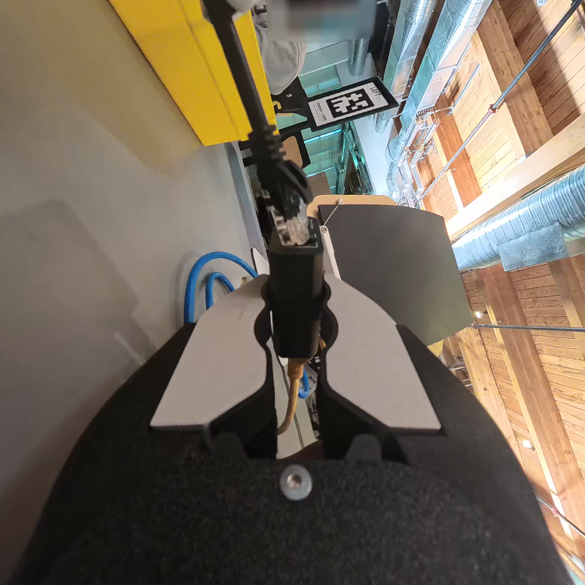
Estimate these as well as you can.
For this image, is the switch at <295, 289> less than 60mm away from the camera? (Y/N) N
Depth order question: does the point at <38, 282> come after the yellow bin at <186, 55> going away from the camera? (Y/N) N
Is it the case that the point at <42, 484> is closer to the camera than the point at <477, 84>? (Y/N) Y
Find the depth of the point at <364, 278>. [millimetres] Approx. 466mm
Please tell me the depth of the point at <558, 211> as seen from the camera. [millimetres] Approx. 1895mm
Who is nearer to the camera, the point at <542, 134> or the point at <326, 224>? The point at <326, 224>
